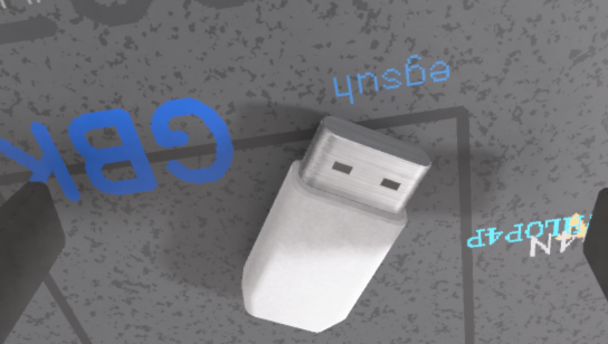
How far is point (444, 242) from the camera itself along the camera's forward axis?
118mm

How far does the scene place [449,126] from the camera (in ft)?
0.334

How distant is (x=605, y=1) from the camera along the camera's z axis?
88mm

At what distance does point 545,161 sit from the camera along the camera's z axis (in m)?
0.106

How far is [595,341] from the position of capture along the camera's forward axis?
136mm

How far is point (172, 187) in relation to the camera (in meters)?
0.111

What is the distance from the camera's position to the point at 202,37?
9.3 cm

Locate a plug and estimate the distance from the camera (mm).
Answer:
(331, 225), 101 mm

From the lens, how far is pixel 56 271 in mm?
124
